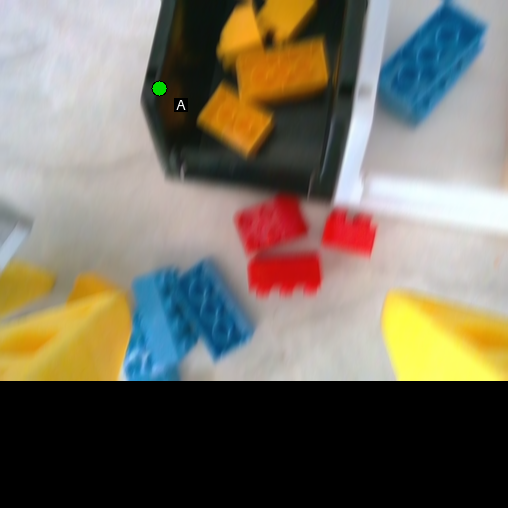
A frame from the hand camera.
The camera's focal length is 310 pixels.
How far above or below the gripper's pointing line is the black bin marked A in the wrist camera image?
Up by 0.045 metres.
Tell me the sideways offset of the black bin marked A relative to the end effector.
Left by 0.057 metres.
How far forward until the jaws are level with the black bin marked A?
0.128 metres.
